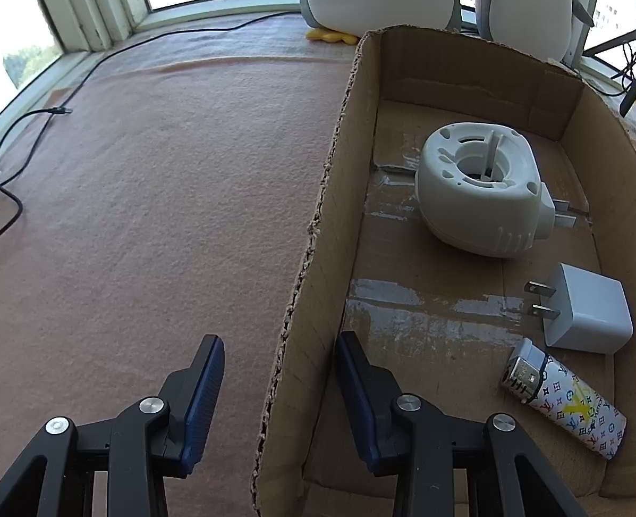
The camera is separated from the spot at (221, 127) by 214 millimeters.
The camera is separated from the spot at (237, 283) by 151 millimeters.
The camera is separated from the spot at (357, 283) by 146 millimeters.
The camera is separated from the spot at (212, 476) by 106 millimeters.
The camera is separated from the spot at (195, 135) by 211 millimeters.
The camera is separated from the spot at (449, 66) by 189 millimeters.
